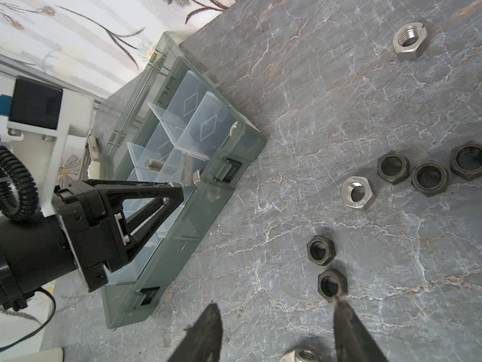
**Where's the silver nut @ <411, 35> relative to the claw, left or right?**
Right

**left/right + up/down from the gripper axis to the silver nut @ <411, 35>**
11.5 cm to the right, then 9.2 cm up

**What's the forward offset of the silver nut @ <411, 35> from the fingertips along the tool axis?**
Approximately 17.0 cm

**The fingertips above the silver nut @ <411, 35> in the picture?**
No

